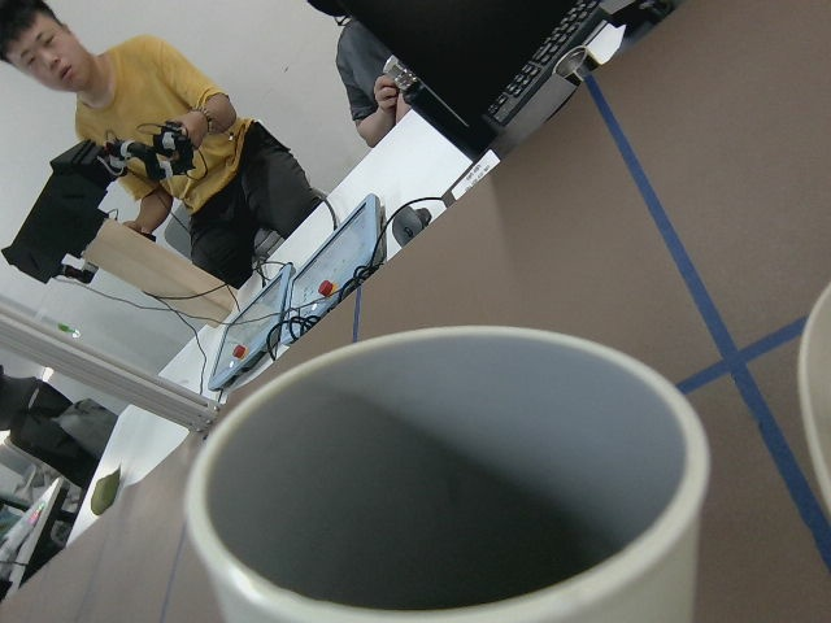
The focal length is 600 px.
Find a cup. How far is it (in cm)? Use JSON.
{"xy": [453, 347], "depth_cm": 14.1}
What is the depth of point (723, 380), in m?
0.365
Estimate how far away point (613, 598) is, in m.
0.076
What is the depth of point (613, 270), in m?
0.484
